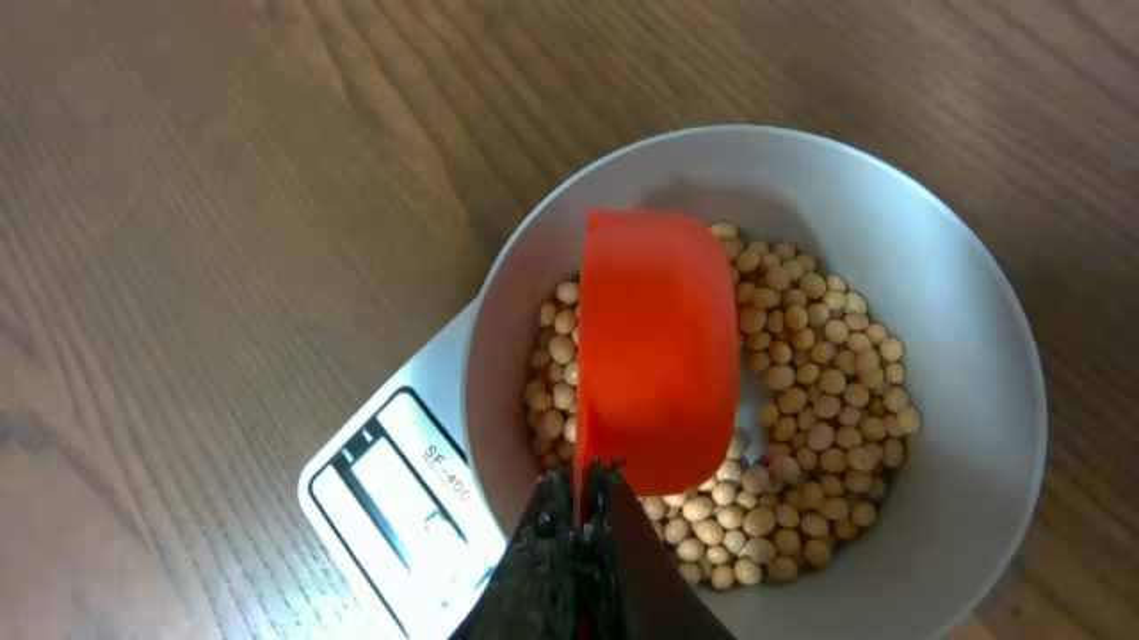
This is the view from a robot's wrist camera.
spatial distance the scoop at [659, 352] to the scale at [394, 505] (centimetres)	13.4
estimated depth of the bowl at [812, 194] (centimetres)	14.7
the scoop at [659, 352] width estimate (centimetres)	3.0
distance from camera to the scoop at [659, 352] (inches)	4.1
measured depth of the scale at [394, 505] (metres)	0.197
